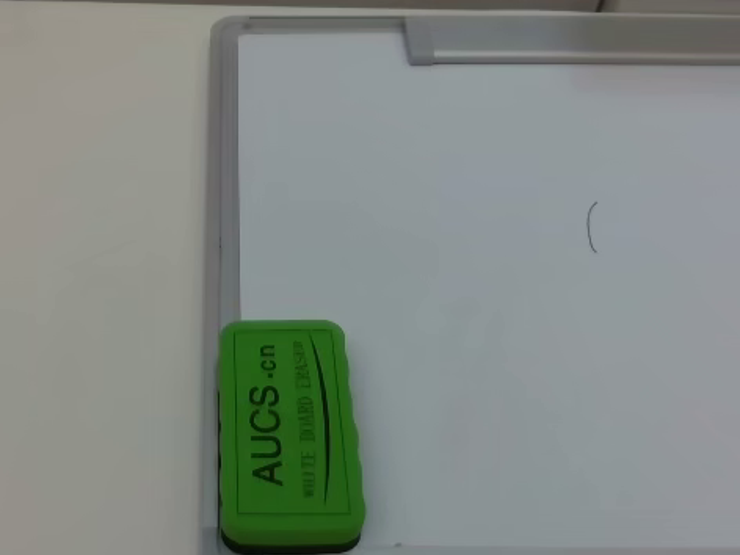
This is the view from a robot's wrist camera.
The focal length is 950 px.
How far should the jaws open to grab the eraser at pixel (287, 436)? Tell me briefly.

In reality, the eraser at pixel (287, 436) is 2.2 in wide.

